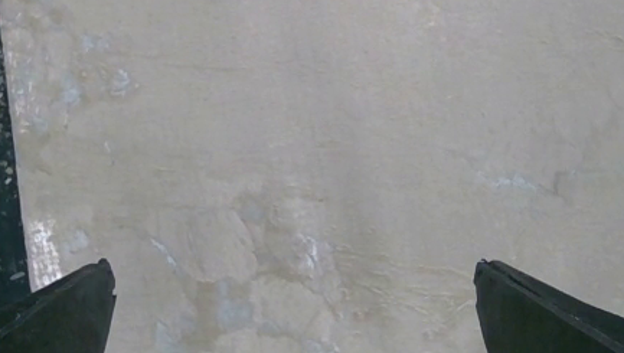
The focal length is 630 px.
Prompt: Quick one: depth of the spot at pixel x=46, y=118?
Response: around 11.5 inches

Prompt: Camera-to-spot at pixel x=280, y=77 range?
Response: around 12.0 inches

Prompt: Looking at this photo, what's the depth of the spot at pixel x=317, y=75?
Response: around 12.0 inches

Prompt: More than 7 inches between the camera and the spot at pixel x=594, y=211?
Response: yes

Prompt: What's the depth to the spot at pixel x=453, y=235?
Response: around 12.0 inches

